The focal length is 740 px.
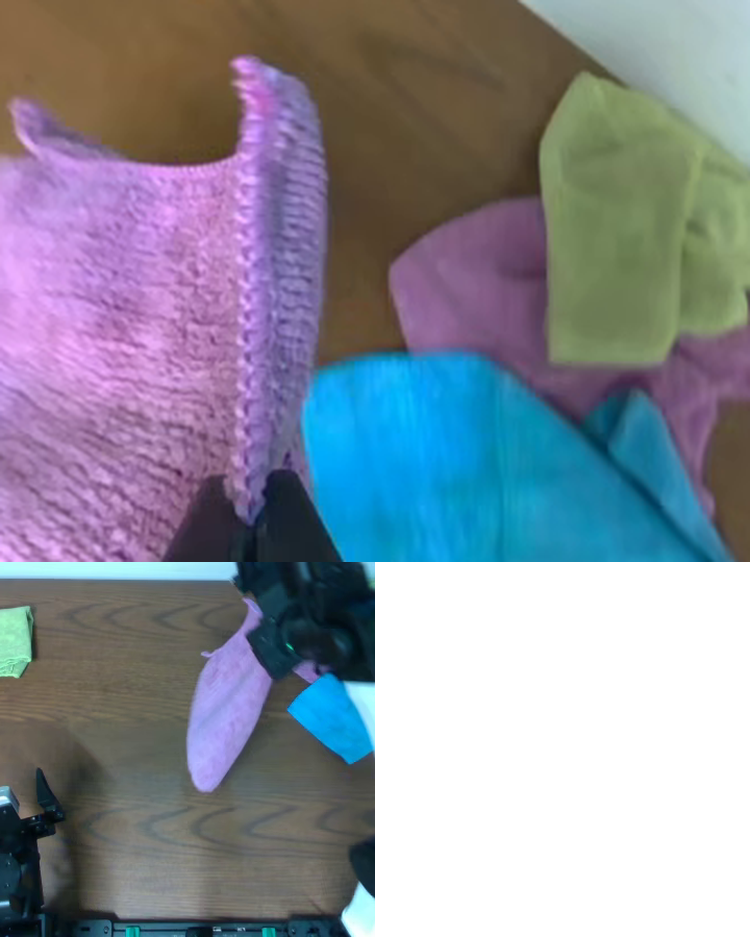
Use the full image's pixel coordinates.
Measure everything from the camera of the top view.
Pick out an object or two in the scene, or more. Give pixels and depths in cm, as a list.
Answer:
- olive cloth (642, 220): 52.1 cm

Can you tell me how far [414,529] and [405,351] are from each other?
0.112m

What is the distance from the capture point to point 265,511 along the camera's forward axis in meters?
0.080

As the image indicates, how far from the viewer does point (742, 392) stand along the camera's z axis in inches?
22.12

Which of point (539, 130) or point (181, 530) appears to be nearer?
point (181, 530)

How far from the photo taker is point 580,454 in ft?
1.637

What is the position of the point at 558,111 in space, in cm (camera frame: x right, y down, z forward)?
(12.6, -12.0, 54.4)

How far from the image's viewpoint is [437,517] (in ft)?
1.578

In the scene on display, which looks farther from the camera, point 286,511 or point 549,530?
point 549,530

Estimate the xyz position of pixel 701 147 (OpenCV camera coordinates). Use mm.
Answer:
(224, -94, 558)

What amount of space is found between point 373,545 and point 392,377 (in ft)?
0.342

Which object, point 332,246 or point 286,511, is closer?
point 286,511

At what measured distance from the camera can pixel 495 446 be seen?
0.487 m

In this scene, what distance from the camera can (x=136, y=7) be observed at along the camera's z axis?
0.449 m

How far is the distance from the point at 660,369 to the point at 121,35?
421 millimetres

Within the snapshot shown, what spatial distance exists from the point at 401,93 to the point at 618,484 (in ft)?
0.958

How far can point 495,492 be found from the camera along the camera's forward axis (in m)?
0.487

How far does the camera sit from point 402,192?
511 mm
